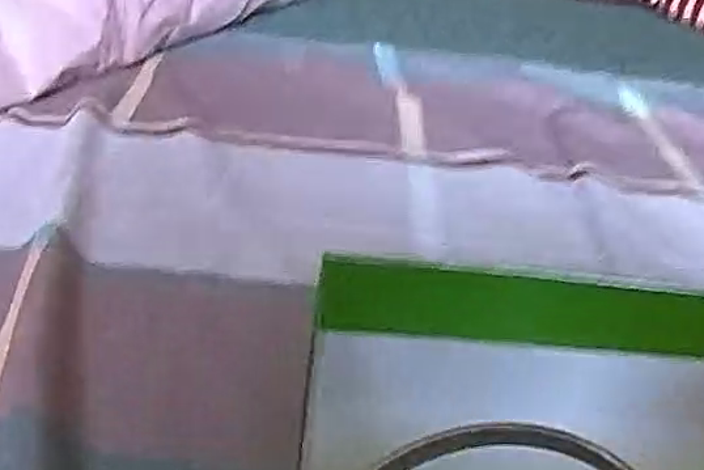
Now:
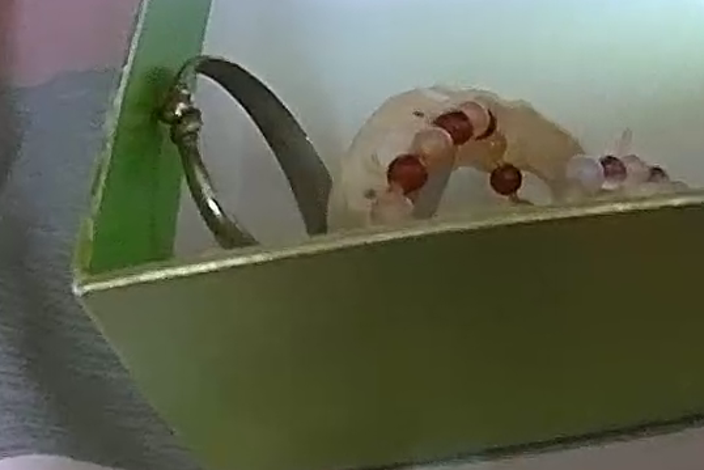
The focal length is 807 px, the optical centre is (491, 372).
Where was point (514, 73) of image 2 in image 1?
out of view
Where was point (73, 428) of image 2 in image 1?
out of view
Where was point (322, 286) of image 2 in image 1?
out of view
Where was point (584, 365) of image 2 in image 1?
out of view
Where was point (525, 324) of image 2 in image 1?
out of view
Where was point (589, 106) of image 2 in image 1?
out of view
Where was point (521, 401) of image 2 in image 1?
out of view
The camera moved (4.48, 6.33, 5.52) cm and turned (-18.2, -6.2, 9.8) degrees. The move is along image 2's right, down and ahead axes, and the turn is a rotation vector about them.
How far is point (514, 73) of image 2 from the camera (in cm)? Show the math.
Same point in image 1: out of view, so can't triangulate
Depth ≈ 22.8 cm
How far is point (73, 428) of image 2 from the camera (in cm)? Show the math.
Same point in image 1: out of view, so can't triangulate
Depth ≈ 16.6 cm
